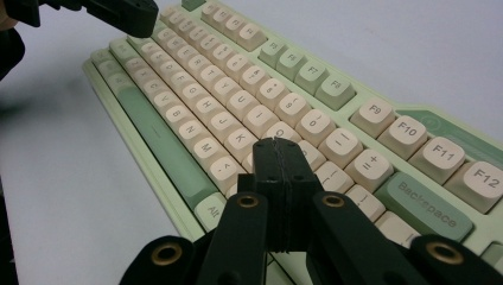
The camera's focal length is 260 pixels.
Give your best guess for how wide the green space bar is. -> Around 1.7 centimeters.
